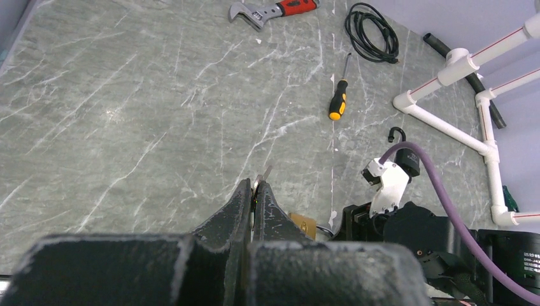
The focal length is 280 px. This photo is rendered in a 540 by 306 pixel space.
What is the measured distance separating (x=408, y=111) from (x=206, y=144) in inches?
19.49

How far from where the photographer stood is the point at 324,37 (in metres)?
0.62

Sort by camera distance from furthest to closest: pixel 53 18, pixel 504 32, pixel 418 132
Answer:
pixel 504 32 > pixel 418 132 > pixel 53 18

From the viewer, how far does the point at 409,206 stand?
0.934 feet

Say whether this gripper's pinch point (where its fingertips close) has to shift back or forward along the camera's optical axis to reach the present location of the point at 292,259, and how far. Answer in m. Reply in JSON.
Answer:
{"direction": "back", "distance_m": 0.117}

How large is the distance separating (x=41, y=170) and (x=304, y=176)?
0.38 meters

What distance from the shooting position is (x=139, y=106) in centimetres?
39.7

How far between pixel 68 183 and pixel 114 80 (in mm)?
155

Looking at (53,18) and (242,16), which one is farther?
(242,16)

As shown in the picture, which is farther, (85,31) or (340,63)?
(340,63)

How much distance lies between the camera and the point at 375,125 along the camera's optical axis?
0.61m

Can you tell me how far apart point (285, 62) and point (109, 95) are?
31.9 cm

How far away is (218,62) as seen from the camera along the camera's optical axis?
1.562 feet

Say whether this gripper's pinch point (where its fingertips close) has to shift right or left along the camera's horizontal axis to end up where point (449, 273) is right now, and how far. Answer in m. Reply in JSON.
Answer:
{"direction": "right", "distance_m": 0.182}

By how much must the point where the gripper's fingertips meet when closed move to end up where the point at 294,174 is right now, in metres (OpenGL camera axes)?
(0.050, -0.017, -0.332)

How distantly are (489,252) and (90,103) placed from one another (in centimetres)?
50.2

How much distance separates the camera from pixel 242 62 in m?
0.50

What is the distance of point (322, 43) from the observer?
2.000 feet

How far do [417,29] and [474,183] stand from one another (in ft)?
1.53

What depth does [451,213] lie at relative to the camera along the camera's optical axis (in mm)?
250

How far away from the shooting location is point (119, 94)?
0.39 metres

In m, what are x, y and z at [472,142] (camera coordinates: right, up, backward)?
(0.554, 0.033, -0.743)

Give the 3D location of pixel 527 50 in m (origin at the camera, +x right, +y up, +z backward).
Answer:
(0.784, 0.317, -0.828)

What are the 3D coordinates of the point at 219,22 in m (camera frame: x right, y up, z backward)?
(-0.091, 0.242, -0.501)

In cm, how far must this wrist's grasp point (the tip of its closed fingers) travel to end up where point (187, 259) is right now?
11.4

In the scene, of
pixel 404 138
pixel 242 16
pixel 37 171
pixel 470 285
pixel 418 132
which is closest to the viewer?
pixel 470 285

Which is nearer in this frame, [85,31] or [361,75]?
[85,31]
